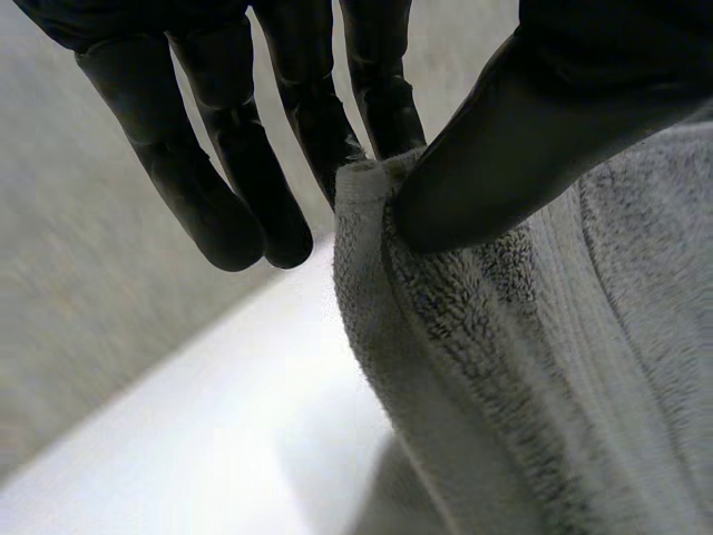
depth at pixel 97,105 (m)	0.568
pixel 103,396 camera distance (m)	0.635
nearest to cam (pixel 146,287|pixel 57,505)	pixel 57,505
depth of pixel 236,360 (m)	0.567
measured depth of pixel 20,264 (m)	0.562
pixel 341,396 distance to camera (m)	0.417
